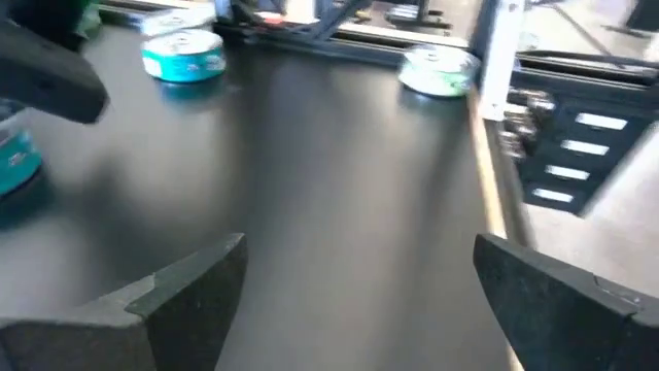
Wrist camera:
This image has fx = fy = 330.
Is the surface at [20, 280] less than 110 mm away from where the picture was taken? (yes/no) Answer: no
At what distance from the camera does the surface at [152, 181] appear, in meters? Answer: Depth: 0.244 m.
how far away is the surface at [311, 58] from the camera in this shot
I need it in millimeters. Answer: 449 mm, roughly.
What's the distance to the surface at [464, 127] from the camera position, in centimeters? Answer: 33.6 cm from the camera.
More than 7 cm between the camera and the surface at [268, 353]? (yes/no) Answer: yes
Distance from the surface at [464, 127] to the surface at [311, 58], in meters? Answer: The distance is about 0.228 m.
